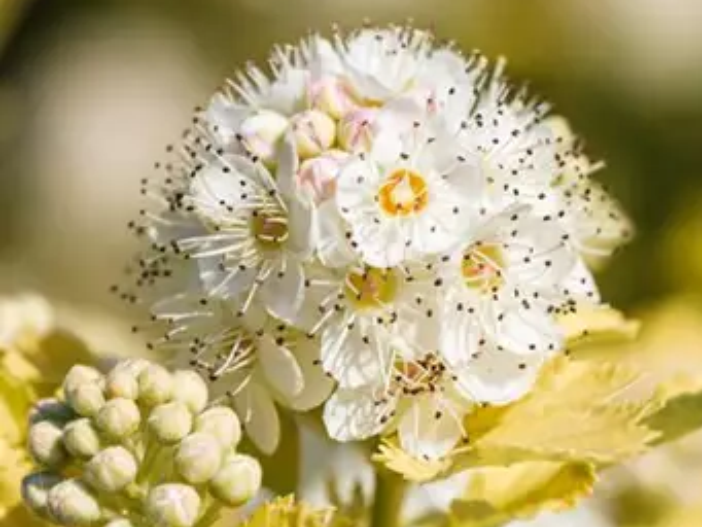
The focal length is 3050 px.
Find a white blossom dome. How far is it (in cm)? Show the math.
Position in the image: (371, 237)
Edges: (136, 270), (614, 208)
Span in pixels = √((614 - 136)² + (270 - 208)²) = 482 px
Actual span ≈ 4.1 cm
Depth = focal length × actual span / span in pixels = 3050 × 4.1 / 482 = 25.9 cm
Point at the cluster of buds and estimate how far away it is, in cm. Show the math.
Position in the image: (136, 460)
Edges: (29, 453), (260, 466)
Span in pixels = √((260 - 29)² + (466 - 453)²) = 231 px
Actual span ≈ 1.9 cm
Depth = focal length × actual span / span in pixels = 3050 × 1.9 / 231 = 25.1 cm
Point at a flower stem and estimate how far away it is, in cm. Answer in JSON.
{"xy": [385, 507], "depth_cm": 27.6}
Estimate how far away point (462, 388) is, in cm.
26.2
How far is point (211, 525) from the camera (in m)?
0.26
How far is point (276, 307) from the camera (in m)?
0.26
